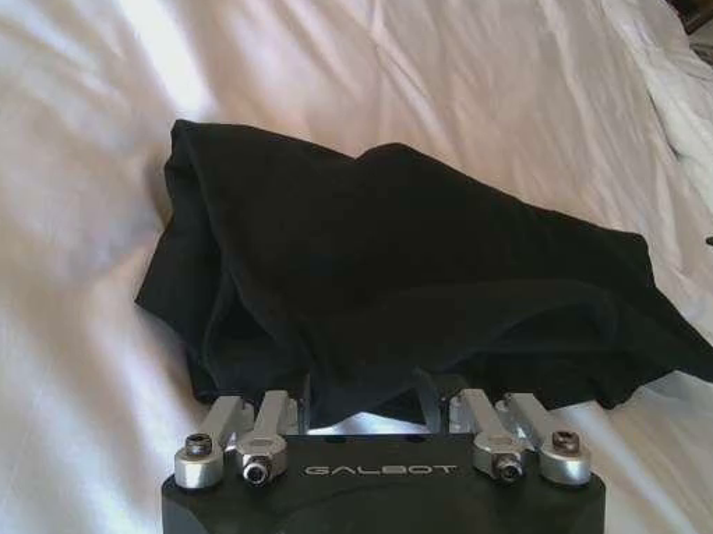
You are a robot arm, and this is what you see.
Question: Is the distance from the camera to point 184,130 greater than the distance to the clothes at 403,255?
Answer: nope

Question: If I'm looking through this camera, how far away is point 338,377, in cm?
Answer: Close to 23.5 centimeters.

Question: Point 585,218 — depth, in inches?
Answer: Roughly 24.5 inches.

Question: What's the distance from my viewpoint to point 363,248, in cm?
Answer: Looks like 29.1 centimeters.

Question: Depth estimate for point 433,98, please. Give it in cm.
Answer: 47.0 centimeters from the camera.

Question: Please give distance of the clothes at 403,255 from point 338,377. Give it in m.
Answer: 0.100 meters

